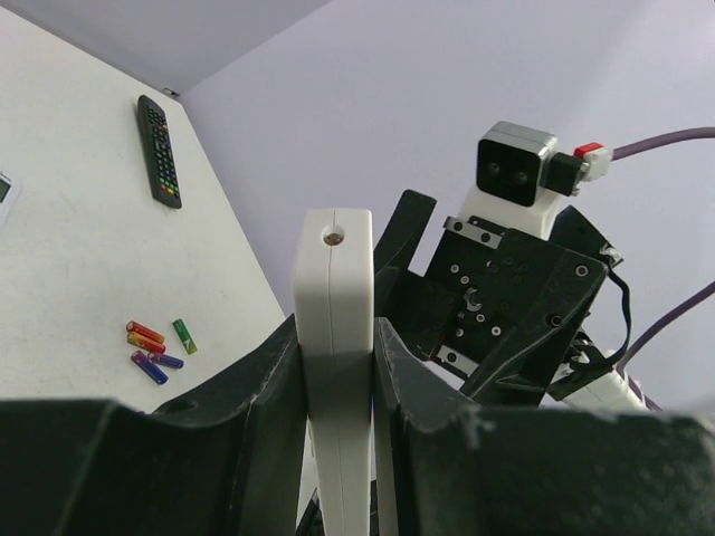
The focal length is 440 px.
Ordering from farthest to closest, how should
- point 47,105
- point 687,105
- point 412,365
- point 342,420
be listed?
point 687,105
point 47,105
point 342,420
point 412,365

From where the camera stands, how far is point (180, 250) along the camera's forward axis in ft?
1.971

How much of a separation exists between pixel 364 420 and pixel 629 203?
787 millimetres

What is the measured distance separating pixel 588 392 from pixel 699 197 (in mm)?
544

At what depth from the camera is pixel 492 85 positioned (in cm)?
77.4

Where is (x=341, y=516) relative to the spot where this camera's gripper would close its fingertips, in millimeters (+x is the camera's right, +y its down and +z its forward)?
(0, 74, 14)

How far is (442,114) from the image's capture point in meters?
0.792

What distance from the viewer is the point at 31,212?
1.291 ft

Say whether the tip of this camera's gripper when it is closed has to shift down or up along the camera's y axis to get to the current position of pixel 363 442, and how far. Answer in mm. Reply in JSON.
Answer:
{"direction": "down", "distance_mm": 38}

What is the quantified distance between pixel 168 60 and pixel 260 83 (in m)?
0.168

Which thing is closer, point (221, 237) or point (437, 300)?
point (437, 300)

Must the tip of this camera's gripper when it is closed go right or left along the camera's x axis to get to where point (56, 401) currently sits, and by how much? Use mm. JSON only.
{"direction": "left", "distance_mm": 19}

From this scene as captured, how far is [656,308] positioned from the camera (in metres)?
0.748

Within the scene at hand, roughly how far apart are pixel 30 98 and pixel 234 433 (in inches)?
21.97

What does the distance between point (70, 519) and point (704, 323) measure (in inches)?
36.90

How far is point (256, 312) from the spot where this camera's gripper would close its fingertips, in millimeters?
602

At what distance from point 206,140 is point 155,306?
1.614 ft

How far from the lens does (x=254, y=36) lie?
81.5cm

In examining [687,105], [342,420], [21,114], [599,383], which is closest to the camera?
[342,420]

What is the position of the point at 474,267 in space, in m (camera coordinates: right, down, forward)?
(0.077, -0.004, 0.283)

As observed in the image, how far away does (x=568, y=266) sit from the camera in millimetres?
236

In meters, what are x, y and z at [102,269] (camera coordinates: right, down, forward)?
(-0.258, -0.003, 0.444)

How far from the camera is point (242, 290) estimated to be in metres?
0.721

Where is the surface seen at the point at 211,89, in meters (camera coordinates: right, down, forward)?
(-0.286, -0.365, 0.869)

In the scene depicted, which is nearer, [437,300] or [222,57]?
[437,300]

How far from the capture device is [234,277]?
0.712m

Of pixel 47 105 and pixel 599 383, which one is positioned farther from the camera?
pixel 47 105
